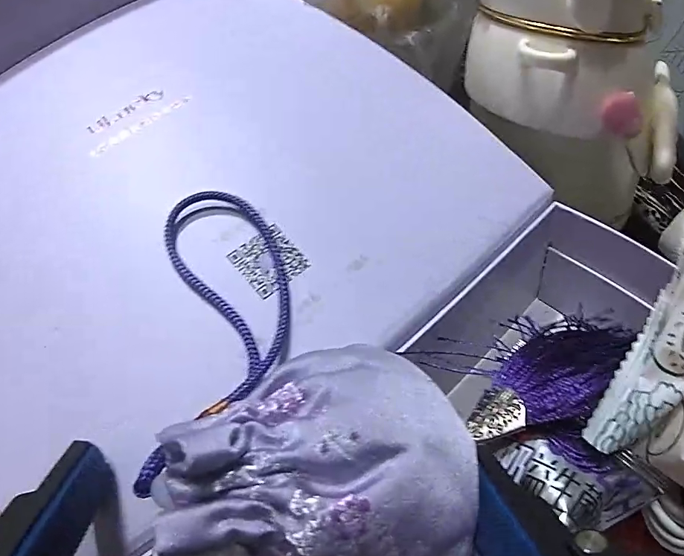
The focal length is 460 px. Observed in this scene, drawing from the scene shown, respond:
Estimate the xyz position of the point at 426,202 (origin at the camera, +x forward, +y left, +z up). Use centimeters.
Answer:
(15.7, -3.0, 2.6)

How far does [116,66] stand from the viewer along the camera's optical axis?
16.8 cm

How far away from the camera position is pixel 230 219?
0.464 ft

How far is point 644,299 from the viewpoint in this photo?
155 mm

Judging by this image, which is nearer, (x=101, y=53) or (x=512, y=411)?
(x=512, y=411)

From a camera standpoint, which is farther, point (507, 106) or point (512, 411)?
point (507, 106)

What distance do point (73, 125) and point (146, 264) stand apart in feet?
0.25

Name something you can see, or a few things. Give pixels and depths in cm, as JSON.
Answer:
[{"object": "purple tassel", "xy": [567, 364], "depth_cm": 11.8}, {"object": "lilac drawstring pouch", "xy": [336, 484], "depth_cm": 7.5}, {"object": "open lilac box", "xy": [603, 253], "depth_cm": 16.2}, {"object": "box lid", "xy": [143, 187], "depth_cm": 14.2}]

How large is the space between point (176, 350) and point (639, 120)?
0.20 metres

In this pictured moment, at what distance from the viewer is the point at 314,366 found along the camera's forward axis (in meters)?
0.10

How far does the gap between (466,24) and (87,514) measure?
34.5 centimetres

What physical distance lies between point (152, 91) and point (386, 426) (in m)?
0.16

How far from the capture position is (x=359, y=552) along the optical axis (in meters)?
0.07

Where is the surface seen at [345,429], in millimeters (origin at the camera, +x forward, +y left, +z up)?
(81, -1, -28)

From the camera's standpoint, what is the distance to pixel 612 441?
3.76 inches

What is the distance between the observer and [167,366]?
119mm

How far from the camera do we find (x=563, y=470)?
0.10 metres

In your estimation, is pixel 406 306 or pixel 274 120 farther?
pixel 274 120
